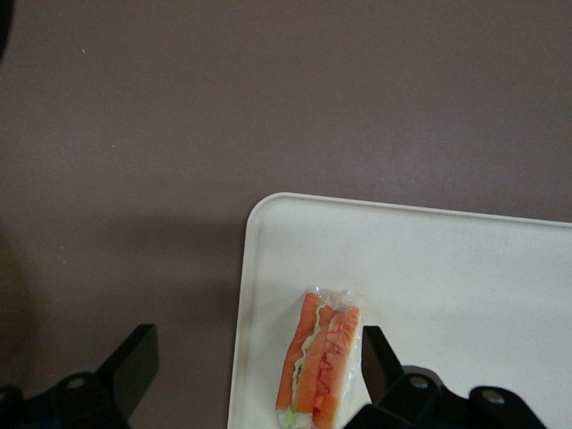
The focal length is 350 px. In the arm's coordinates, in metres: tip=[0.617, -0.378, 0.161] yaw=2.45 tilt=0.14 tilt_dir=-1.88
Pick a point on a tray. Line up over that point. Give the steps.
Tray: at (448, 259)
Where the gripper would land: (283, 270)
Offset right in the image ≈ 0.148 m
Offset up in the image ≈ 0.010 m
Image right, in the arm's axes = (cos(yaw), sin(yaw)) = (cos(2.45), sin(2.45)) = (-0.770, 0.638)
Image up, in the arm's axes = (-sin(yaw), cos(yaw)) = (-0.638, -0.770)
Move = offset right * image right + offset up * image up = 0.148 * (-0.770, 0.638) + 0.010 * (-0.638, -0.770) = (-0.120, 0.087) m
Target = tip + move = (0.617, -0.378) + (-0.120, 0.087) = (0.497, -0.291) m
Distance to move = sqrt((-0.120)^2 + 0.087^2) = 0.148 m
Lined up before the move (within 0.02 m)? 0.148 >= 0.02, so no
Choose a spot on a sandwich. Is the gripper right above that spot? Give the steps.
Sandwich: at (321, 363)
Where the gripper would land: (283, 270)
Offset right in the image ≈ 0.031 m
Offset up in the image ≈ -0.055 m
Image right, in the arm's axes = (cos(yaw), sin(yaw)) = (cos(2.45), sin(2.45)) = (-0.770, 0.638)
Image up, in the arm's axes = (-sin(yaw), cos(yaw)) = (-0.638, -0.770)
Move = offset right * image right + offset up * image up = 0.031 * (-0.770, 0.638) + (-0.055) * (-0.638, -0.770) = (0.011, 0.062) m
Target = tip + move = (0.617, -0.378) + (0.011, 0.062) = (0.628, -0.316) m
Distance to move = sqrt(0.011^2 + 0.062^2) = 0.063 m
Lined up (within 0.02 m)? 0.063 >= 0.02, so no
